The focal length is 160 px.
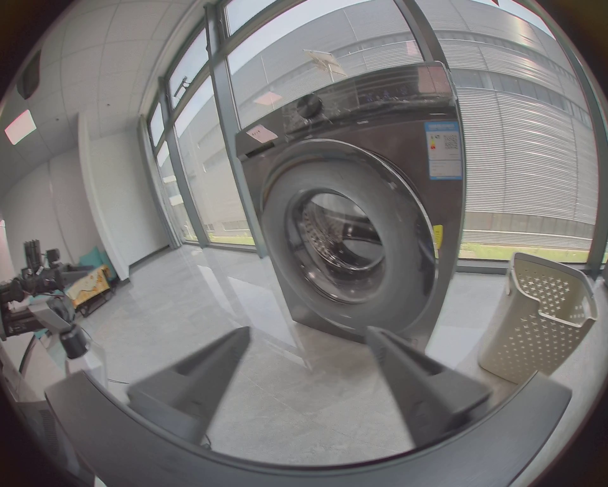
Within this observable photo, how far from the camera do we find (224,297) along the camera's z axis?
1066mm

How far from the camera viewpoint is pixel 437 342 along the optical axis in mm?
467

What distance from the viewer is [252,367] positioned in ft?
1.846

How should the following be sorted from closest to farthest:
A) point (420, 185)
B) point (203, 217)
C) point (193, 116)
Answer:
point (420, 185)
point (193, 116)
point (203, 217)

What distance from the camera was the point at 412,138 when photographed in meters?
0.239

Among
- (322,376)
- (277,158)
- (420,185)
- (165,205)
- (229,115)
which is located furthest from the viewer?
(165,205)

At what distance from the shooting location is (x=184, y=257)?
2.161 m

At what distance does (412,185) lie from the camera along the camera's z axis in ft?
0.917

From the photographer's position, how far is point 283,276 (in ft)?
2.044

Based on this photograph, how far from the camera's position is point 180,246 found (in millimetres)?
2817

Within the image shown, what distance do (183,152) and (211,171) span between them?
2.601 ft

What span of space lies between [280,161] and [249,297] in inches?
35.17

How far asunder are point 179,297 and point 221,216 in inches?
42.62

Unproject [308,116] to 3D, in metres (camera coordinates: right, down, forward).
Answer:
(0.009, -0.277, 0.307)

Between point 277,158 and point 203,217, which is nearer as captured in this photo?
point 277,158

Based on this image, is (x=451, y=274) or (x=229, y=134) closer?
(x=451, y=274)

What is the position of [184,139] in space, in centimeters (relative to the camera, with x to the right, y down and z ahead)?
(-159.3, -137.3, 165.9)

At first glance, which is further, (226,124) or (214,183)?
(214,183)

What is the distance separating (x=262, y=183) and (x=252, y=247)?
1.355 metres

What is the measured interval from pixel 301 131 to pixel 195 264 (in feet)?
6.662

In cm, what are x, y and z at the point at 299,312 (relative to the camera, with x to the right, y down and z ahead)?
(-2.2, 29.7, 68.1)

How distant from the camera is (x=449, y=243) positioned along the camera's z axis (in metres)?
0.280

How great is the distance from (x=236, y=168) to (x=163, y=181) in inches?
101.08
